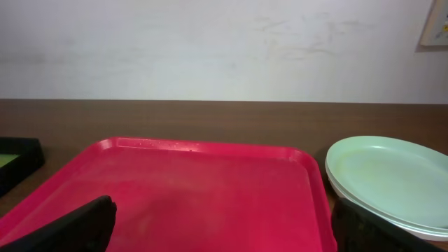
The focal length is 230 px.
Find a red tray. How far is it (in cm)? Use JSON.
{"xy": [211, 197], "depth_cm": 32.7}
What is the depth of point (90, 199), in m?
0.34
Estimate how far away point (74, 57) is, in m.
0.65
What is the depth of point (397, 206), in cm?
29.3
